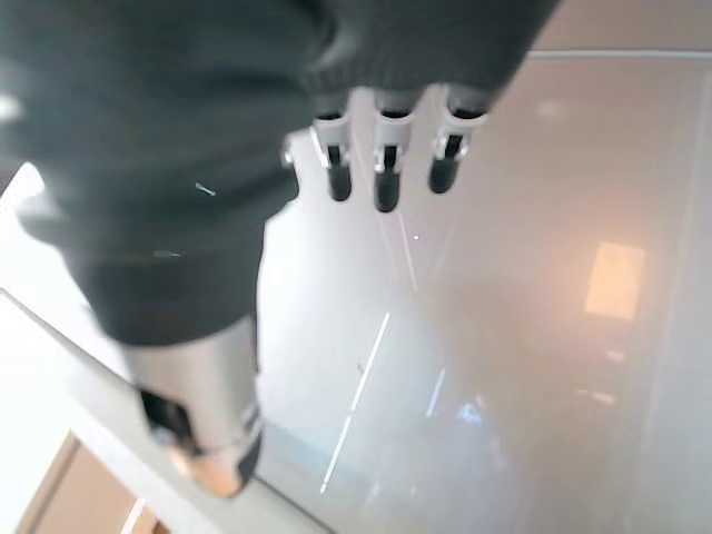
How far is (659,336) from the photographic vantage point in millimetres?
182

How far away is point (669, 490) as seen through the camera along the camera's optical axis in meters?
0.159

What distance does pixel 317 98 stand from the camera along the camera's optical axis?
66 millimetres

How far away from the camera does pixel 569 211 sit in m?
0.223

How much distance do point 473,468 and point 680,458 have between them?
0.093 metres

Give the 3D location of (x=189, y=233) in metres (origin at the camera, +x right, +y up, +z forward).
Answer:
(-0.025, 0.008, 0.058)

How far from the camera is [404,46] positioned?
6.1cm

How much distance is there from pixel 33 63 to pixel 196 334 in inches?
1.81

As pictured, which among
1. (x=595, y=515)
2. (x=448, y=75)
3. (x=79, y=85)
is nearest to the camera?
(x=79, y=85)

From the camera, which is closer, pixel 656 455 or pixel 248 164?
pixel 248 164

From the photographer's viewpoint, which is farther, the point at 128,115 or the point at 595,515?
the point at 595,515

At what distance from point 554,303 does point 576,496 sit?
3.90 inches

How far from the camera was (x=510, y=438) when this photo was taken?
7.36 inches

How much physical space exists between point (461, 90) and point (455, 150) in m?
0.044

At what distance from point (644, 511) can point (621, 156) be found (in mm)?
201

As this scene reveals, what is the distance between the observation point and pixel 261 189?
6.3 centimetres

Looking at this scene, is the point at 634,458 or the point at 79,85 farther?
the point at 634,458

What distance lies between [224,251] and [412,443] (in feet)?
0.590

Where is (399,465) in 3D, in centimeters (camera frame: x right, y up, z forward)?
(3.4, -10.2, 19.9)

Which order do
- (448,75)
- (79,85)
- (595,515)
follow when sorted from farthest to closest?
(595,515), (448,75), (79,85)

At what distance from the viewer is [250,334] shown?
8.0 centimetres

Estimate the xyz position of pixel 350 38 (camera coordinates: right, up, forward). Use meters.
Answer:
(0.002, 0.040, 0.058)

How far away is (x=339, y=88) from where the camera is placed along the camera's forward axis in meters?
0.066
